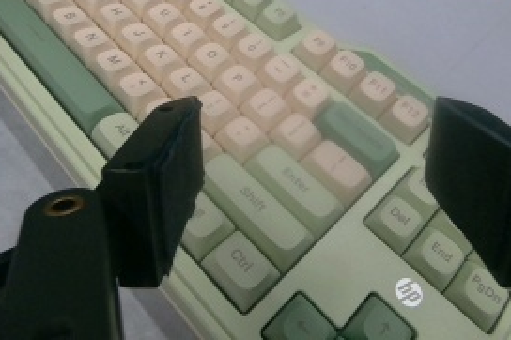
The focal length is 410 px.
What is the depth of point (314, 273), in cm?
14.7
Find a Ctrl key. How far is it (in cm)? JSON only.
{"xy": [241, 269], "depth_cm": 13.8}
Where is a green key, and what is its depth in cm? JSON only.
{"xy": [62, 74], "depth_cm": 17.6}
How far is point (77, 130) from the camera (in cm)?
16.7
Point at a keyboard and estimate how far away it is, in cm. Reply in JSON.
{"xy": [109, 17], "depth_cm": 20.1}
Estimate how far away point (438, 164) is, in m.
0.097
